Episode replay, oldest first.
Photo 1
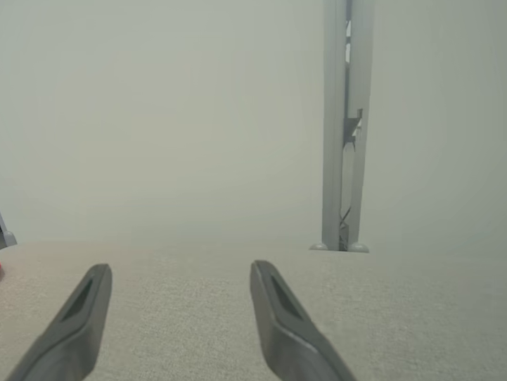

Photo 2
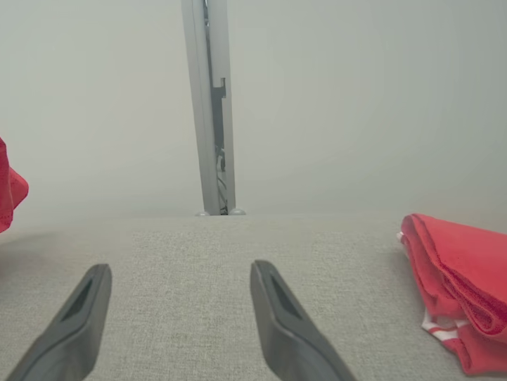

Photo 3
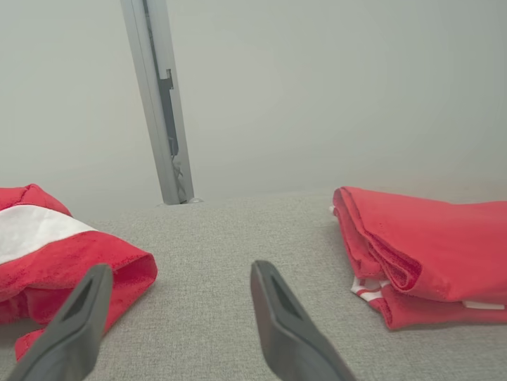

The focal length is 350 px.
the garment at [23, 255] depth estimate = 19.4 cm
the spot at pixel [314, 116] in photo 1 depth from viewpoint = 69.2 cm
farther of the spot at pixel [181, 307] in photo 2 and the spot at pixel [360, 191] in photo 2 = the spot at pixel [360, 191] in photo 2
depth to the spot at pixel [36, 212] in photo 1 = 92.1 cm
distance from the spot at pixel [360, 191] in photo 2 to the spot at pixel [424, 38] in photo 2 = 26.4 cm
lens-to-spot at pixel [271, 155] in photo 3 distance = 72.8 cm
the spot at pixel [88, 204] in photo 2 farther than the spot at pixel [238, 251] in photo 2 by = 39.4 cm
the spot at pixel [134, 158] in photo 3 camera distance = 69.4 cm
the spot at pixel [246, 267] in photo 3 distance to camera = 29.1 cm
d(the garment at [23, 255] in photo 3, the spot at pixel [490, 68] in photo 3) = 77.5 cm
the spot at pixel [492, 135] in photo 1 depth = 64.0 cm
